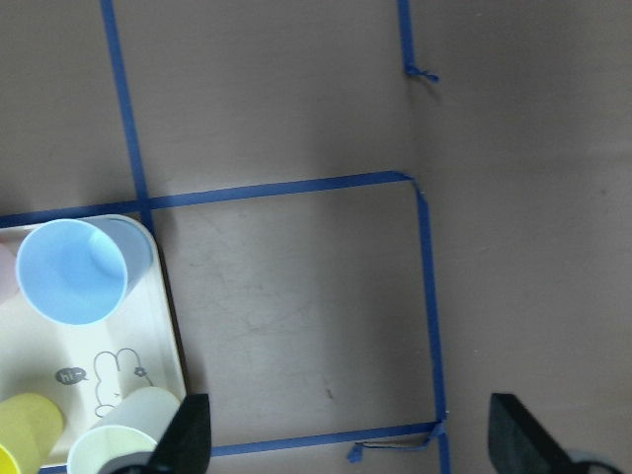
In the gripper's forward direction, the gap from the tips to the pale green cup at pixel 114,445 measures 22 cm.
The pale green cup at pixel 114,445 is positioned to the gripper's left.
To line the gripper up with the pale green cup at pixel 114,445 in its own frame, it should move 19 cm to the left and 15 cm down.
